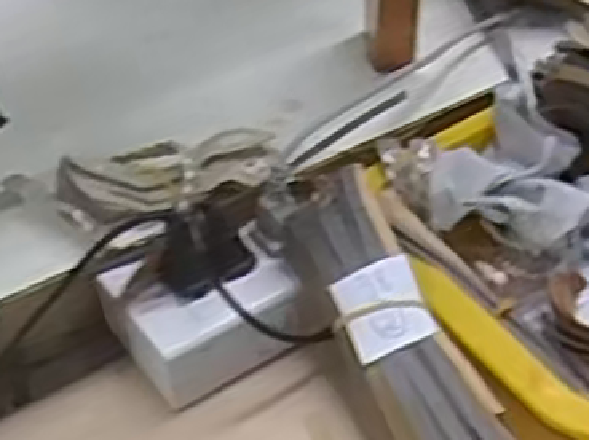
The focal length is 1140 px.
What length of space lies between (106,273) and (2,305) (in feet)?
0.17

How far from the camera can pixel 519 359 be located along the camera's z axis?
49.1 cm

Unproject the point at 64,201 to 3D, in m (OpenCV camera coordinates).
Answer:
(-0.113, -0.009, 0.573)

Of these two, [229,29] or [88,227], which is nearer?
[88,227]

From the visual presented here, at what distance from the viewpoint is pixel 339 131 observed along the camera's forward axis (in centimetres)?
58.9

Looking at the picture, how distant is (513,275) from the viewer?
55.8 cm

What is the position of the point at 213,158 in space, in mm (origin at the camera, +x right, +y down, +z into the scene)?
(-41, -31, 577)

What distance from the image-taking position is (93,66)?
0.66 metres

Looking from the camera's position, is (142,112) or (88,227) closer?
(88,227)

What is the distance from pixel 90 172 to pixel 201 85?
11.7cm

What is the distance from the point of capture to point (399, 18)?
24.66 inches

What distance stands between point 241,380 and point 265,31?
24.1cm

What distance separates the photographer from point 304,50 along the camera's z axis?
675mm

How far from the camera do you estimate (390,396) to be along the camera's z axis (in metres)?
0.49

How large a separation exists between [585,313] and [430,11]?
0.756 ft

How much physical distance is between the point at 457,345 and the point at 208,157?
0.16m

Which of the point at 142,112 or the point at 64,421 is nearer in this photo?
the point at 64,421

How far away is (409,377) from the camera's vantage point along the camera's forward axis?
49.2 cm

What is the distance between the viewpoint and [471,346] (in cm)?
50.0

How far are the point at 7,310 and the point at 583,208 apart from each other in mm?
282

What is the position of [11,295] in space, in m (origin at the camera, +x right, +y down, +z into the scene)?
(-0.132, 0.035, 0.546)
